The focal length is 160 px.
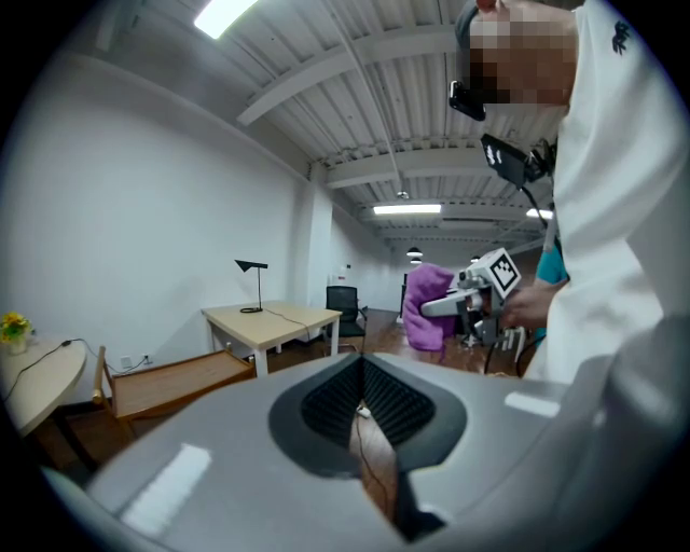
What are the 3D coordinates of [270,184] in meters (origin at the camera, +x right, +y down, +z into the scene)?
(-0.955, -1.089, 1.768)

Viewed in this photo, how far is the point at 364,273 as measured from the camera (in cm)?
480.3

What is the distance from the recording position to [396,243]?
219.38 inches

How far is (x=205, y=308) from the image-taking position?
1.174 meters

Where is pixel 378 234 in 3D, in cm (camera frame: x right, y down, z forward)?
(112.6, -132.9, 555.5)

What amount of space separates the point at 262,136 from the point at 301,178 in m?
0.816

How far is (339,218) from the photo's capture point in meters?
3.395

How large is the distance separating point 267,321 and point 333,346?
2.458ft

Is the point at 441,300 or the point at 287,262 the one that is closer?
the point at 441,300

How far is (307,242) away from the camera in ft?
7.228

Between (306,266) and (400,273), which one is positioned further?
(400,273)

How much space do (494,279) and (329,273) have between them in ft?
9.998

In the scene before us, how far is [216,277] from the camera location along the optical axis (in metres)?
1.290

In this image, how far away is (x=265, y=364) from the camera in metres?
0.793

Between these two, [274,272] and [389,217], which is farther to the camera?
[389,217]

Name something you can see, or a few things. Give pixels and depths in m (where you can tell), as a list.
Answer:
- shelf (171, 374)
- held cloth (426, 285): 0.234 m

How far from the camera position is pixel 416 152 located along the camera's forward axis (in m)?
1.784

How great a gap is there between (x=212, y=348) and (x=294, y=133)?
2.633 m
